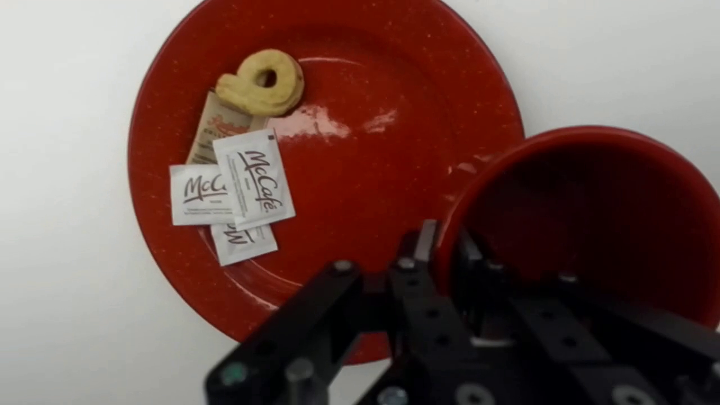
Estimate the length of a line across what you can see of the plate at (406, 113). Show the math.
Physical size ≈ 25.8 cm
Opposite edges: (136, 215), (481, 41)
Size in pixels = sqrt((481 - 136)^2 + (215 - 41)^2) = 386 px
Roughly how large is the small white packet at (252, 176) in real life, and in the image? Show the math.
Physical size ≈ 6.6 cm
Opposite edges: (242, 134), (265, 224)
Size in pixels = sqrt((265 - 242)^2 + (224 - 134)^2) = 93 px
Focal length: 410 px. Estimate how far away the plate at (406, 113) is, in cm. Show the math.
Distance = focal length * physical size / size in pixels = 410 * 25.8 / 386 = 27.4 cm
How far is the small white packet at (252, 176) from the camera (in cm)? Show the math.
Distance = focal length * physical size / size in pixels = 410 * 6.6 / 93 = 29.1 cm
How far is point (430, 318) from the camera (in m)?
0.096
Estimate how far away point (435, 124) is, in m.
0.275
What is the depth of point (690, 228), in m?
0.155
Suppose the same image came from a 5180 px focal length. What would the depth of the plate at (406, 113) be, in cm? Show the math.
Distance = focal length * physical size / size in pixels = 5180 * 25.8 / 386 = 346.2 cm
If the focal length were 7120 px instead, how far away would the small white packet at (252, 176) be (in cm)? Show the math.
Distance = focal length * physical size / size in pixels = 7120 * 6.6 / 93 = 505.3 cm
